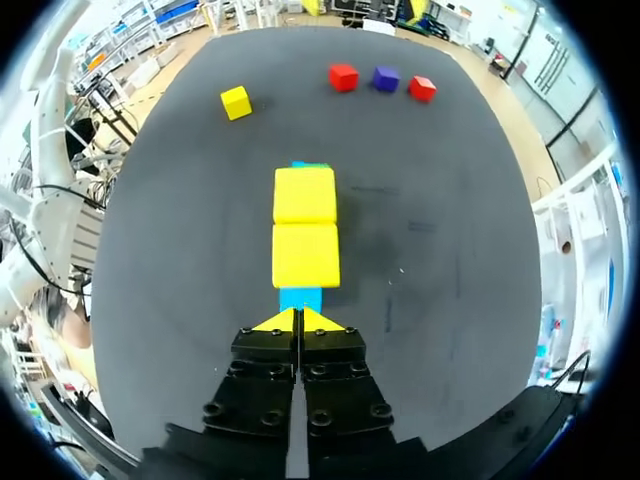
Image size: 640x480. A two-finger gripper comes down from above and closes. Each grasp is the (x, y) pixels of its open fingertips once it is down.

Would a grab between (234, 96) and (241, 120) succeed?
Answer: Yes

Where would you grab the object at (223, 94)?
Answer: [[219, 115], [256, 100]]

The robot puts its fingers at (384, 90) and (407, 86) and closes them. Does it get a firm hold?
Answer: No

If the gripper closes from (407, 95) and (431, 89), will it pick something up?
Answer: Yes

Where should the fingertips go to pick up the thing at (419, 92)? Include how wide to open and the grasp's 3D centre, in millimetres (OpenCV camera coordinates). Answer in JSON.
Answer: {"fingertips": [[409, 79], [430, 107]], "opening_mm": 77, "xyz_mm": [180, -224, 244]}

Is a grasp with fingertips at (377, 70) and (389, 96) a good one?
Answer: Yes

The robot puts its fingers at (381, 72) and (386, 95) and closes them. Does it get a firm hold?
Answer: Yes

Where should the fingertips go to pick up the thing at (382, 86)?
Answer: [[367, 80], [400, 85]]

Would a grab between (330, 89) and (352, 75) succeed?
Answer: Yes

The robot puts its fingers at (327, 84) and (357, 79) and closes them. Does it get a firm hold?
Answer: Yes

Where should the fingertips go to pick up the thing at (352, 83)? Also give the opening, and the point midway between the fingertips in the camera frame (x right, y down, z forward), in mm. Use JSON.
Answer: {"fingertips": [[324, 75], [362, 87]], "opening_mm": 61, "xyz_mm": [53, -221, 246]}

